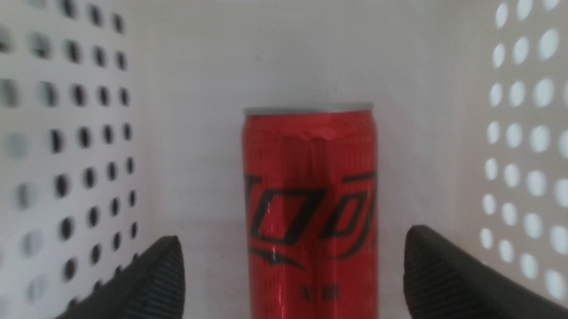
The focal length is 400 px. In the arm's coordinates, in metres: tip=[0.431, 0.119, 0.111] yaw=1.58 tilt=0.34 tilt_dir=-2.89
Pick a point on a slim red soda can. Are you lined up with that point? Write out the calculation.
Slim red soda can: pixel (310, 213)
Where the gripper would land: (305, 232)
Error right in the picture ≈ 0.002 m
Error up in the picture ≈ 0.008 m
Picture right, in the arm's axes = (cos(yaw), sin(yaw)) = (cos(1.58), sin(1.58)) = (-0.009, 1.000)
Picture up, in the arm's axes = (-sin(yaw), cos(yaw)) = (-1.000, -0.009)
Move = error right × picture right + error up × picture up = 0.002 × (-0.009, 1.000) + 0.008 × (-1.000, -0.009) = (-0.008, 0.002) m
Target = tip + move = (0.431, 0.119) + (-0.008, 0.002) = (0.423, 0.121) m
Distance to move = √((-0.008)² + 0.002²) = 0.008 m
Lined up (within 0.02 m)? 0.008 < 0.02, so yes
